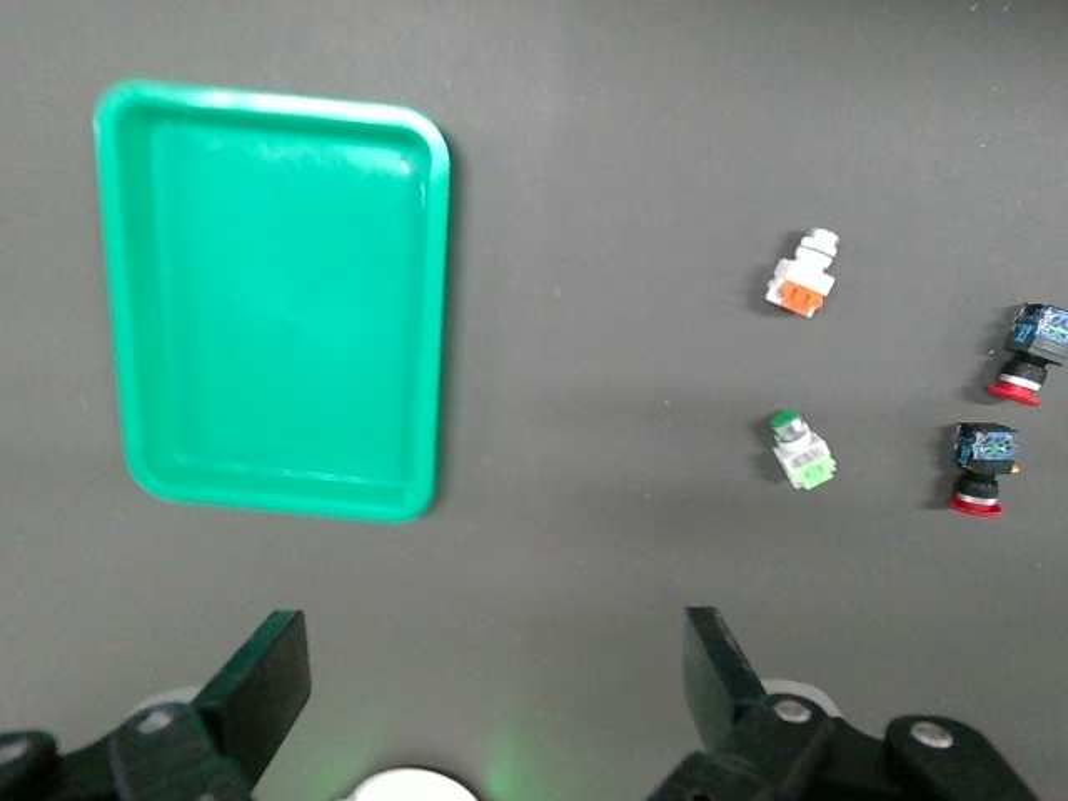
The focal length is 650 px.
If the green tray at 276,301 swapped spots with whatever lies at the centre of the frame, would the green tray at 276,301 head right or left? right
In top-left-origin pixel coordinates, would checking whether the y of the white green-capped button at 801,453 is below the y of the white orange-capped button at 801,277 numerically return true? no
Which side should I shove the green tray at 276,301 from, right or left, so it slides out of the frame across the more distant side edge? left
Suppose the white orange-capped button at 801,277 moved straight down the image without any sideways drift. Would it end up in the left half of the frame? no
